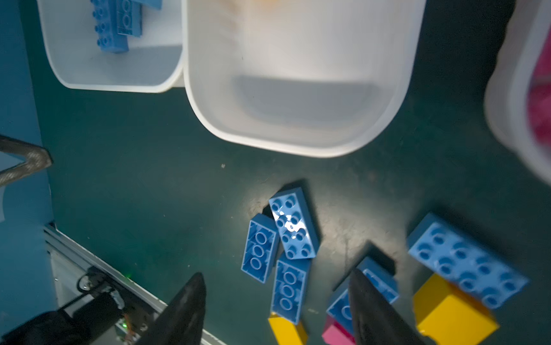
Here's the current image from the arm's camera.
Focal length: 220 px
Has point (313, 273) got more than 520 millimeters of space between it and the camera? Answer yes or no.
No

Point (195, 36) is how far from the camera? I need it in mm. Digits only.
166

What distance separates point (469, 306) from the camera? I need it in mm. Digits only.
160

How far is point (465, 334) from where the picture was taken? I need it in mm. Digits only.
166

